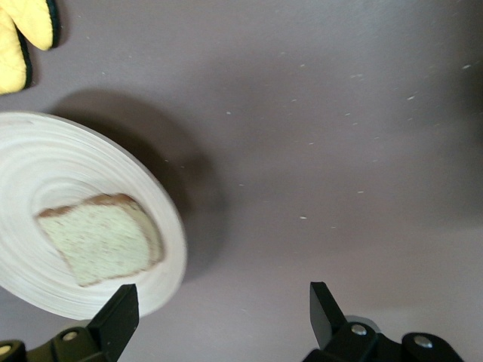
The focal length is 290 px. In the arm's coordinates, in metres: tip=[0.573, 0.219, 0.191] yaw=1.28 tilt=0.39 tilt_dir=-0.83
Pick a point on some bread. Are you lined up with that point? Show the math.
Bread: pixel (106, 237)
Where the gripper would land: (266, 161)
Error right in the image: about -0.193 m
Error up in the image: about -0.095 m
Image right, in the arm's axes = (cos(yaw), sin(yaw)) = (cos(1.28), sin(1.28)) = (0.287, 0.958)
Image up, in the arm's axes = (-sin(yaw), cos(yaw)) = (-0.958, 0.287)
Move = error right * image right + error up * image up = -0.193 * (0.287, 0.958) + (-0.095) * (-0.958, 0.287) = (0.036, -0.212) m
New position = tip + move = (0.573, 0.219) + (0.036, -0.212) = (0.609, 0.007) m
Distance to move = sqrt(0.036^2 + (-0.212)^2) = 0.215 m
Lined up (within 0.02 m)? 0.215 >= 0.02, so no
